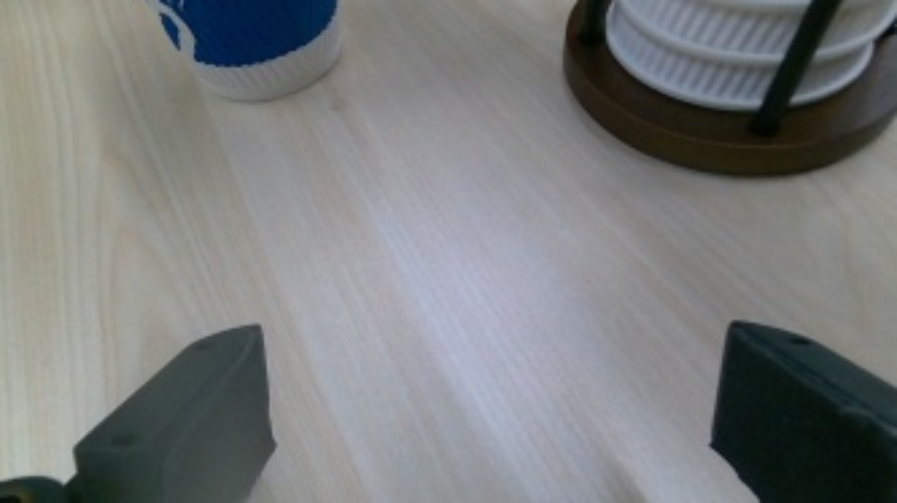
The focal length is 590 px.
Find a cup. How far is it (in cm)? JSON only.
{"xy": [257, 44], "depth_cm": 19.0}
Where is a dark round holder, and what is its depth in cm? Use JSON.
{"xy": [696, 138], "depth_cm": 16.8}
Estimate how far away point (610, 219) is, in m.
0.171
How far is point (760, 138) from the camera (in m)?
0.166
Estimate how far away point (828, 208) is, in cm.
16.7
